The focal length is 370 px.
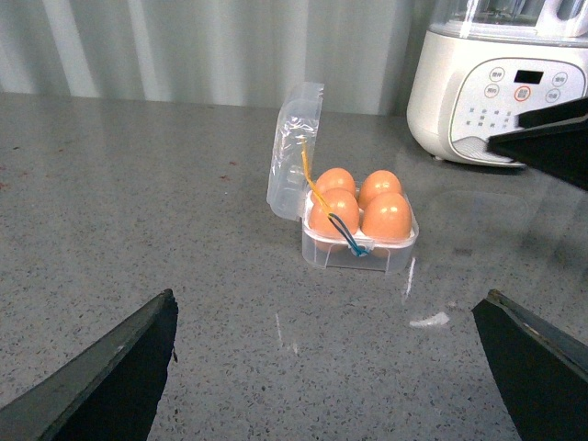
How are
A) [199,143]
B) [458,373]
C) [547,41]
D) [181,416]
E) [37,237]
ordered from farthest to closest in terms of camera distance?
[199,143], [547,41], [37,237], [458,373], [181,416]

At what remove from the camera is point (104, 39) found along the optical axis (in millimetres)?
701

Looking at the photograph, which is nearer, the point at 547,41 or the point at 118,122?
the point at 547,41

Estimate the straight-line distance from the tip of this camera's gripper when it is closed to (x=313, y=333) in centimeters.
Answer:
16.9

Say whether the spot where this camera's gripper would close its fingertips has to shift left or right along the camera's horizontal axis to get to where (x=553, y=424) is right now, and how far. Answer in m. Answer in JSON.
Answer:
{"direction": "right", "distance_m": 0.045}

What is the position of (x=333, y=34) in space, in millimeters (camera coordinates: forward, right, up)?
(679, 75, 357)

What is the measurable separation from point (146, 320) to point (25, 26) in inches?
34.50

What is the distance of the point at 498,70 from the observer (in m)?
0.440

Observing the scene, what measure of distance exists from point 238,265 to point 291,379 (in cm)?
12.0

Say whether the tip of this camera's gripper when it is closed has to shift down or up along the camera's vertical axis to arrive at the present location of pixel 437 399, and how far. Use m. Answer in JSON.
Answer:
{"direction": "down", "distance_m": 0.084}

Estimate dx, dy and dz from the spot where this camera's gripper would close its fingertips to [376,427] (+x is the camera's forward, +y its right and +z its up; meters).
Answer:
(0.104, 0.038, -0.092)

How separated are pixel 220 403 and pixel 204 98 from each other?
2.189 ft

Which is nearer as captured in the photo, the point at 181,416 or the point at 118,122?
the point at 181,416

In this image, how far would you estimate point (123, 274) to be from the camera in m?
0.305

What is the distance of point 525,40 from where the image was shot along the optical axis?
440mm

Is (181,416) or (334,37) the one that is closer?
(181,416)

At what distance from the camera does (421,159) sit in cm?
55.2

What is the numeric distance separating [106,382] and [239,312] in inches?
8.27

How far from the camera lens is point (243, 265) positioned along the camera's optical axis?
1.052 ft

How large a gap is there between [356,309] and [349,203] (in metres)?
0.086

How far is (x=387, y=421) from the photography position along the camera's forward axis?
0.685ft

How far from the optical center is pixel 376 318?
0.276 meters

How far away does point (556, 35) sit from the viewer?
0.453 m

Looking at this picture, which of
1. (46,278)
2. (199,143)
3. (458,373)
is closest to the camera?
(458,373)

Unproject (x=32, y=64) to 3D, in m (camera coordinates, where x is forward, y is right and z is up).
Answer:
(0.735, -0.528, 0.327)

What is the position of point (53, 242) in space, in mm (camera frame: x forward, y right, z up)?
(338, -223, -15)

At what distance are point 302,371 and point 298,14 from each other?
64.4 cm
